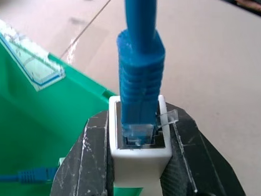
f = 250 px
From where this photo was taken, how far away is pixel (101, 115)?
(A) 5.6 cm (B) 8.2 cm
(B) 8.2 cm

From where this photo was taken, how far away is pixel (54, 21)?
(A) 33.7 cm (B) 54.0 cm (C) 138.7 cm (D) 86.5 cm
(A) 33.7 cm

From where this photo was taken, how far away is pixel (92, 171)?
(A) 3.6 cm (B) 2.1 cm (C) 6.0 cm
(C) 6.0 cm

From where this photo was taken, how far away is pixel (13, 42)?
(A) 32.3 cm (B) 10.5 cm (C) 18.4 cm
(C) 18.4 cm

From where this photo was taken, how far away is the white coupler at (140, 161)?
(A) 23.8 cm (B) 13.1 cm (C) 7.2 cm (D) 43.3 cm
(C) 7.2 cm

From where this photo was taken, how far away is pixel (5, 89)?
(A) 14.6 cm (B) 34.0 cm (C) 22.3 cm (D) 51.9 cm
(C) 22.3 cm

